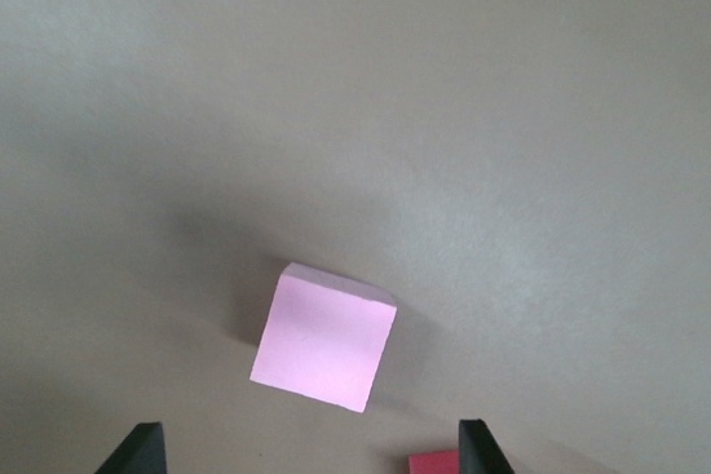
Prompt: what's the in-plane offset to the pink block at x=330, y=320 from the tool tip's line
Measure in centimeters.
Response: right 0.4, up 1.0

Prompt: How far ahead along the tool axis is the pink block at x=330, y=320 from the TCP? Measure in centimeters. Digits only.
Response: 9.6

